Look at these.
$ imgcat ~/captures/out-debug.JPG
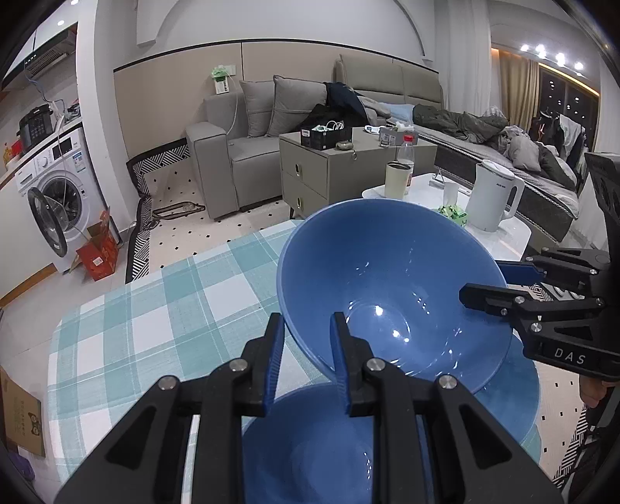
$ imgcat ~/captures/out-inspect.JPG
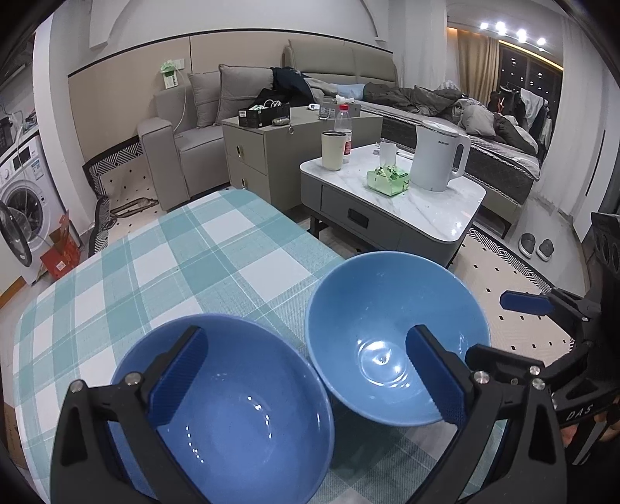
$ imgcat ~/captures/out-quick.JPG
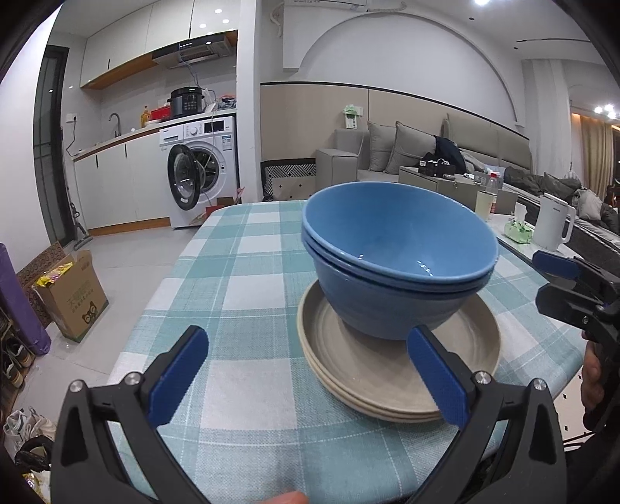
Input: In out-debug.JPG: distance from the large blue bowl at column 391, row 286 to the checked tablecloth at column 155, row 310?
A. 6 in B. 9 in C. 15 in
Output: C
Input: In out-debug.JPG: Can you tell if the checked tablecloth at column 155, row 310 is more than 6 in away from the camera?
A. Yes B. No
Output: A
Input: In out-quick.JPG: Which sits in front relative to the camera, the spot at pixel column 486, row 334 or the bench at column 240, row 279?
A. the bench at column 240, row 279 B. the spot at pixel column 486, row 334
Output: B
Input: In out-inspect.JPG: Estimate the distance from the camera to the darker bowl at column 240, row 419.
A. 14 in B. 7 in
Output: B
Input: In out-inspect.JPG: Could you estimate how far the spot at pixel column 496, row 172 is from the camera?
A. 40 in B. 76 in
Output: A
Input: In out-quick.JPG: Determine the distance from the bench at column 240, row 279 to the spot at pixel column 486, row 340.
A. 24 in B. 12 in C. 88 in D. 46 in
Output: B
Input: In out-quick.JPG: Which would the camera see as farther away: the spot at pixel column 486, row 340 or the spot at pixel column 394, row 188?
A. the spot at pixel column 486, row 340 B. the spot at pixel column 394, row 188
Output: B
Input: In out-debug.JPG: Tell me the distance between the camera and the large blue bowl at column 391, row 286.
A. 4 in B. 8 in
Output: B
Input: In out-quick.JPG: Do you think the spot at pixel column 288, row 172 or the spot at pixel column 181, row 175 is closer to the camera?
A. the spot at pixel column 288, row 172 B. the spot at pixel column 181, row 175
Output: B
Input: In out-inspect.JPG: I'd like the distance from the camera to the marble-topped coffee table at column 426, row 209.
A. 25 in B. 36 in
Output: A
